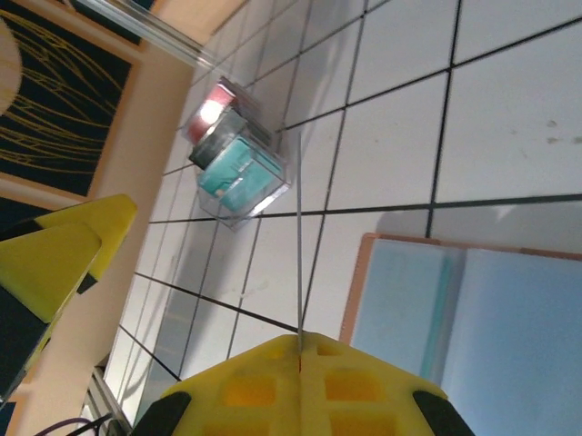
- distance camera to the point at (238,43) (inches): 23.6
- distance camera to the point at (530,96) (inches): 7.8
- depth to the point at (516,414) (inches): 6.1
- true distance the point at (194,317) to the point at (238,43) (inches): 17.6
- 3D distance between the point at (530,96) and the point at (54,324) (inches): 10.3
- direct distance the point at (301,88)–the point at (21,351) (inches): 13.6
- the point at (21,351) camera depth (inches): 5.2
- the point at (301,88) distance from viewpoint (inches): 15.6
